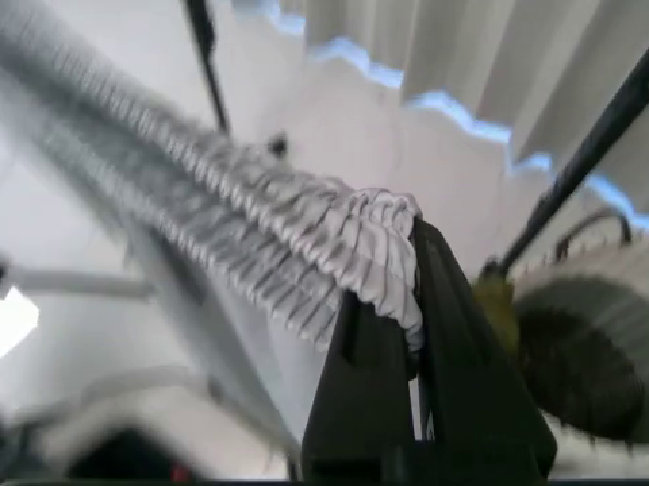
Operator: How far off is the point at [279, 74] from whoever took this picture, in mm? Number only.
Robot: 1516
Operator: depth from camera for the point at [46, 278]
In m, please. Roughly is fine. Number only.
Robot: 1.13
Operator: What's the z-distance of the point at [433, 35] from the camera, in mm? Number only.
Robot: 1274
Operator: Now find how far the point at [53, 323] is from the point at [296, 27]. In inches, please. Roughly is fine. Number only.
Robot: 50
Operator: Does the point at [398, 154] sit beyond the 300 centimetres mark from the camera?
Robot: no
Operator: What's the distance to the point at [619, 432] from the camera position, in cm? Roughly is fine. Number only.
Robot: 81
